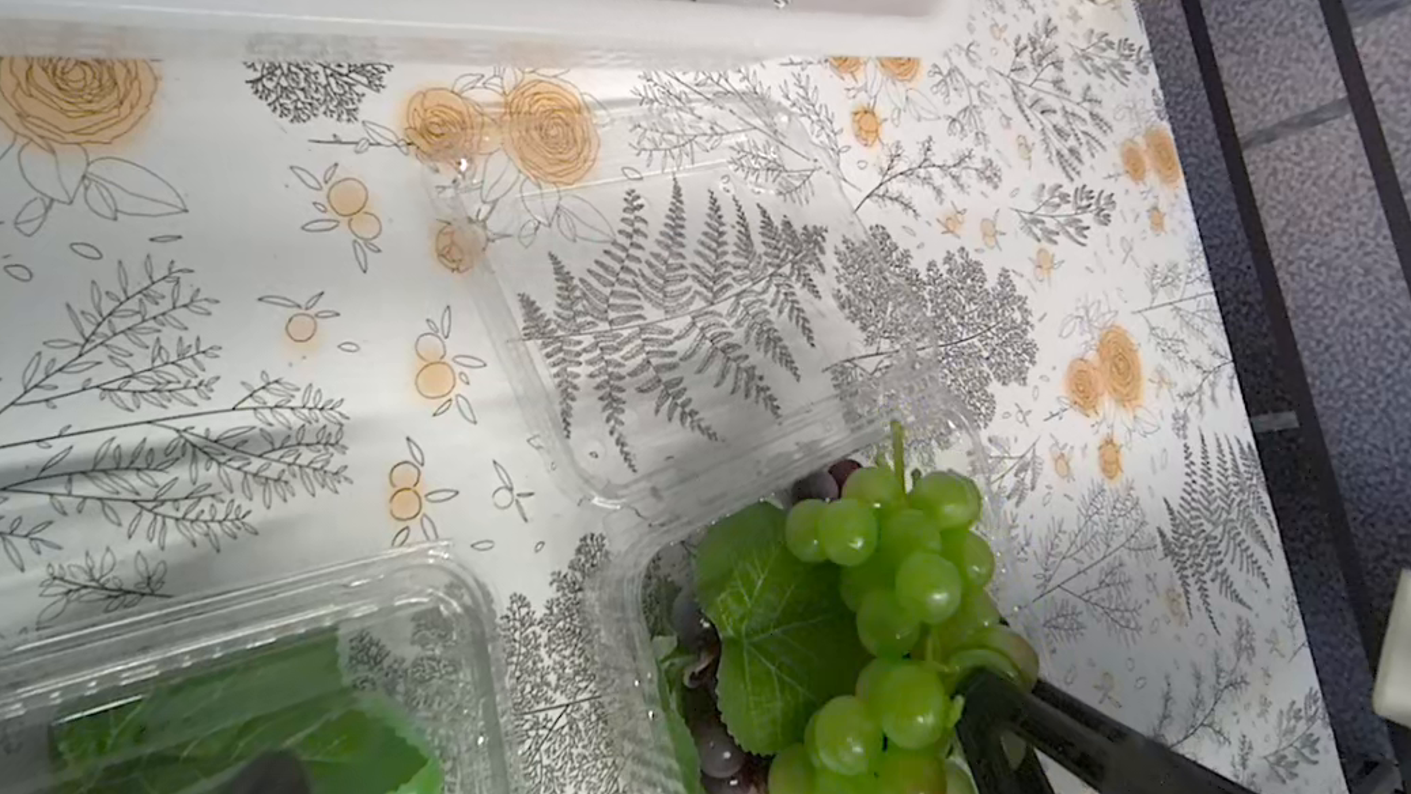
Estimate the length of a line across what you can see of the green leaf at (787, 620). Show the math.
True span ≈ 3.9 cm
Edges: (723, 644), (842, 601)
Span in the image = √((842 − 723)² + (644 − 601)²) = 127 px
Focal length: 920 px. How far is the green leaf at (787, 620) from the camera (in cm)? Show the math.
Distance from the camera = focal length × true span ÷ span in the image = 920 × 3.9 ÷ 127 = 28.3 cm
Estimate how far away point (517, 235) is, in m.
0.323
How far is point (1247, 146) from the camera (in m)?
0.664
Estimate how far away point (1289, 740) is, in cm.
53.4
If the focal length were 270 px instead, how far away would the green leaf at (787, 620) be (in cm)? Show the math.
Distance from the camera = focal length × true span ÷ span in the image = 270 × 3.9 ÷ 127 = 8.3 cm
